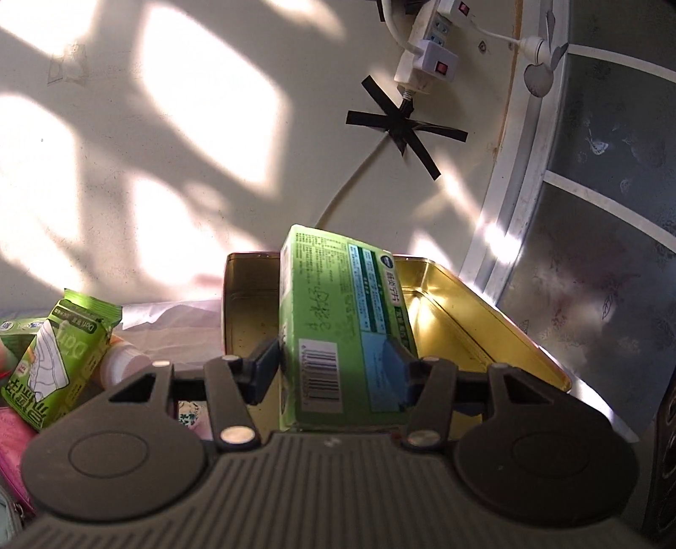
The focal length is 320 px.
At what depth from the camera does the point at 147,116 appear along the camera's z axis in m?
0.266

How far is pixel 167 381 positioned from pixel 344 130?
0.372 m

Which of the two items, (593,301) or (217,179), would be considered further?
(593,301)

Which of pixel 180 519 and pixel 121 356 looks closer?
pixel 180 519

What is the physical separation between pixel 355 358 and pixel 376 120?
0.344m

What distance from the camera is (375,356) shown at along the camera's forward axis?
0.500ft

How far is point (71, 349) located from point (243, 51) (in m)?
0.336

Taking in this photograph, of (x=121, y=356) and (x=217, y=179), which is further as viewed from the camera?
(x=217, y=179)

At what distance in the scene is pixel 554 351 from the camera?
19.14 inches

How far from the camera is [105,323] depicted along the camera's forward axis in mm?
204

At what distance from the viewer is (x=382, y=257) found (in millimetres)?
201

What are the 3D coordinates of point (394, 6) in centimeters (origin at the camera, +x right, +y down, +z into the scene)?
(8.6, -35.6, 30.2)

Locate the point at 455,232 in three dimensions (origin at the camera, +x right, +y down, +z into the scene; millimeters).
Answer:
(241, -75, 569)

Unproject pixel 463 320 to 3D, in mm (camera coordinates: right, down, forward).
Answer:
(183, 66, 401)

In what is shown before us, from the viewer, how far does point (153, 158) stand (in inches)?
11.51

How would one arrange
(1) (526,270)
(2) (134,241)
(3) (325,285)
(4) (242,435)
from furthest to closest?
(1) (526,270) > (2) (134,241) > (3) (325,285) > (4) (242,435)

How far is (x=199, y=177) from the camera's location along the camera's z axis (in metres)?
0.329

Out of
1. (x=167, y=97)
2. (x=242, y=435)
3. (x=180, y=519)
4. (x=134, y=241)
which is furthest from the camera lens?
(x=134, y=241)

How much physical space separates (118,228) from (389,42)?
0.417 m

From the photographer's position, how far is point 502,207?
53.4 centimetres

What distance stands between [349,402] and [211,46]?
0.353m

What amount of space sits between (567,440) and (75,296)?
1.097ft

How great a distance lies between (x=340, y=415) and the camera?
125 mm
